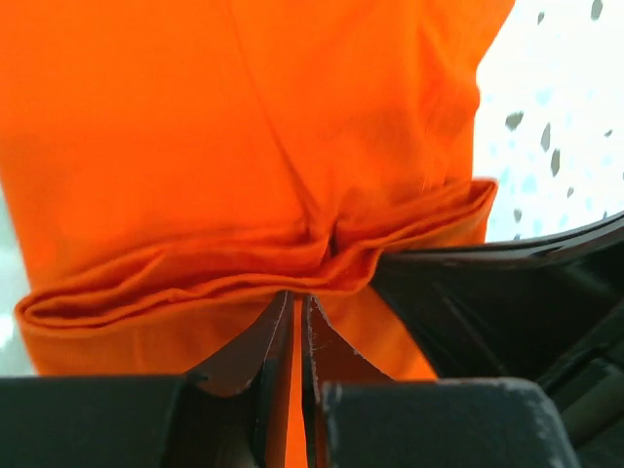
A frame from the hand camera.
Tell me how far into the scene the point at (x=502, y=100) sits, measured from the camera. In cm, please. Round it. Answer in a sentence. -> From the viewpoint of this photo, the point at (x=502, y=100) is 24 cm away.
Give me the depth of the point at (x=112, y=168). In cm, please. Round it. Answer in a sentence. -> The camera is separated from the point at (x=112, y=168) by 13 cm.
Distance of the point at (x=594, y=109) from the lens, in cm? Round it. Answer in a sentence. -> From where the picture was taken, the point at (x=594, y=109) is about 29 cm away.
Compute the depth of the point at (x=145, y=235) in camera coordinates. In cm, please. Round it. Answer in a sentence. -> The camera sees the point at (x=145, y=235) at a depth of 14 cm.
